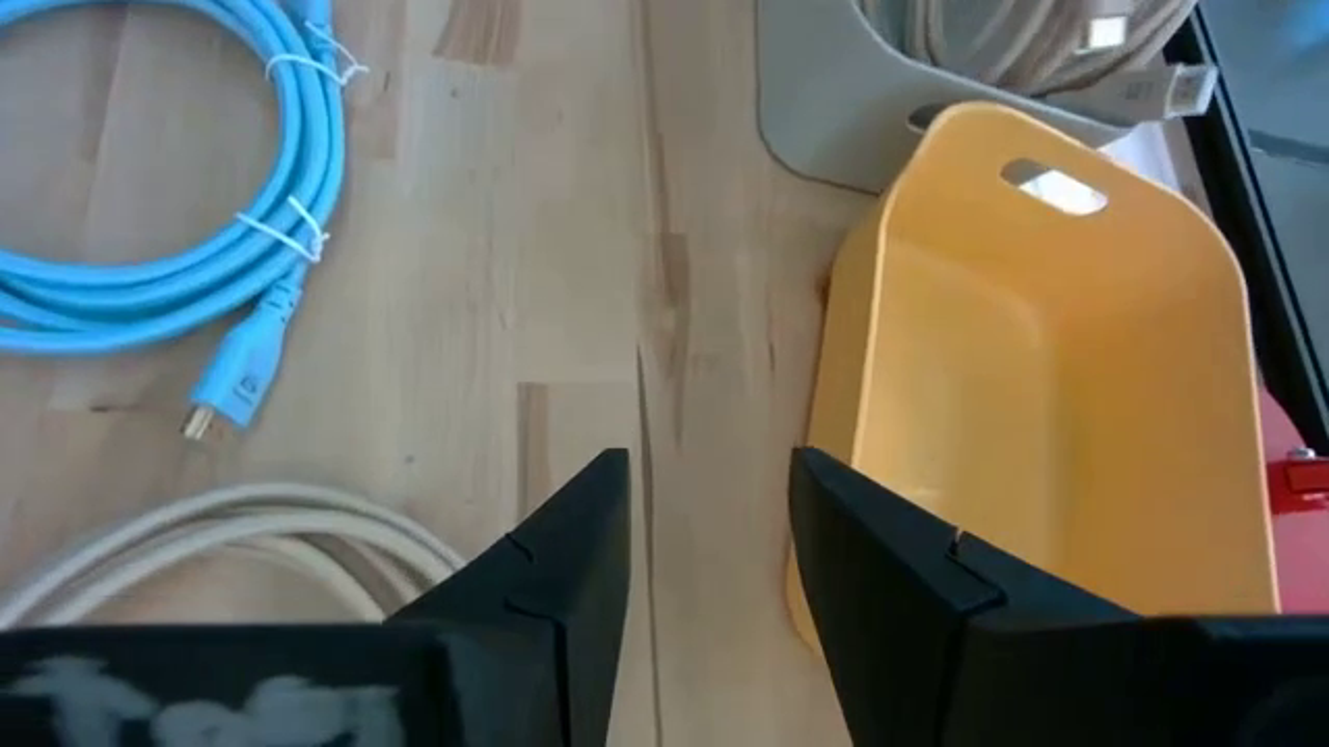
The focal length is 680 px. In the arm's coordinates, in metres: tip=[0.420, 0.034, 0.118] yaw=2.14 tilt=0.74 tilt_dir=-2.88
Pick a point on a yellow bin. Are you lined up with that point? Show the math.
Yellow bin: at (1035, 395)
Where the gripper would land, going straight down: (590, 550)
Offset right in the picture ≈ 0.198 m
Offset up in the picture ≈ 0.073 m
Picture right, in the arm's axes = (cos(yaw), sin(yaw)) = (cos(2.14), sin(2.14)) = (-0.539, 0.842)
Picture up, in the arm's axes = (-sin(yaw), cos(yaw)) = (-0.842, -0.539)
Move = offset right × picture right + offset up × picture up = 0.198 × (-0.539, 0.842) + 0.073 × (-0.842, -0.539) = (-0.168, 0.127) m
New position = tip + move = (0.420, 0.034) + (-0.168, 0.127) = (0.252, 0.161) m
Length of the move = √((-0.168)² + 0.127²) = 0.211 m
Lined up (within 0.02 m)? 0.211 ≥ 0.02, so no
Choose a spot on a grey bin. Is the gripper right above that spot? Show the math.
Grey bin: at (852, 96)
Where the gripper would land, going straight down: (590, 550)
Offset right in the picture ≈ 0.081 m
Offset up in the picture ≈ 0.160 m
Picture right, in the arm's axes = (cos(yaw), sin(yaw)) = (cos(2.14), sin(2.14)) = (-0.539, 0.842)
Picture up, in the arm's axes = (-sin(yaw), cos(yaw)) = (-0.842, -0.539)
Move = offset right × picture right + offset up × picture up = 0.081 × (-0.539, 0.842) + 0.160 × (-0.842, -0.539) = (-0.178, -0.018) m
New position = tip + move = (0.420, 0.034) + (-0.178, -0.018) = (0.242, 0.016) m
Length of the move = √((-0.178)² + (-0.018)²) = 0.179 m
Lined up (within 0.02 m)? 0.179 ≥ 0.02, so no
